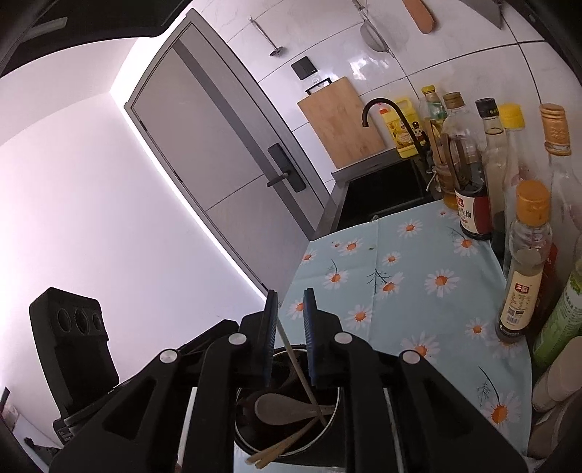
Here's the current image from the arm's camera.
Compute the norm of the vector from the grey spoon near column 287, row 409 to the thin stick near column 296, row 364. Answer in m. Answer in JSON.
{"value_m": 0.054}
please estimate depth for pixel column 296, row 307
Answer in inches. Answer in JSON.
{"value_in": 18.9}
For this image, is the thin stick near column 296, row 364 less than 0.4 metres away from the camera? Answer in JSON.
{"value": true}
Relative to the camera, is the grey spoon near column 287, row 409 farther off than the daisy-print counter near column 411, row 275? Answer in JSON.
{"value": false}
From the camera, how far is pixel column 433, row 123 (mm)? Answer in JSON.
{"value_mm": 329}
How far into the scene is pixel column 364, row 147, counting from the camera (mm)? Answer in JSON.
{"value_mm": 886}
